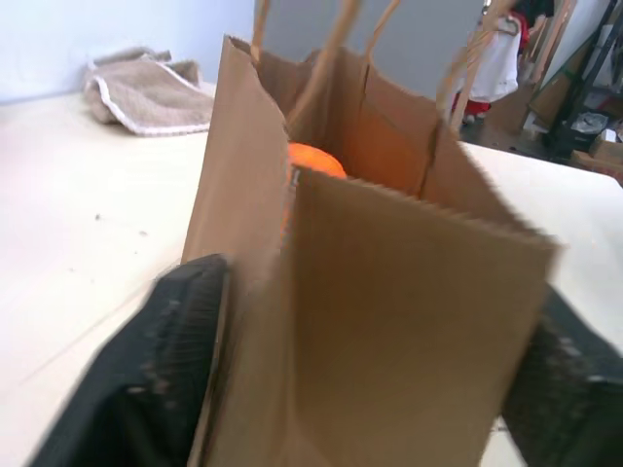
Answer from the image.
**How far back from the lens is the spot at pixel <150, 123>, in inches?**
Roughly 18.9in.

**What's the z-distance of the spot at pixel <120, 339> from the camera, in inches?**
2.5in from the camera.

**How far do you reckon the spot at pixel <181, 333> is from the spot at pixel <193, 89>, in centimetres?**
Approximately 58.4cm.

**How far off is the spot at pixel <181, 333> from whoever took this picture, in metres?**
The camera is 0.063m from the spot at pixel <181, 333>.

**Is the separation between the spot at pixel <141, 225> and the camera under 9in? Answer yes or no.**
no

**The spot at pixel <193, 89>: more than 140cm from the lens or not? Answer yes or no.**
no

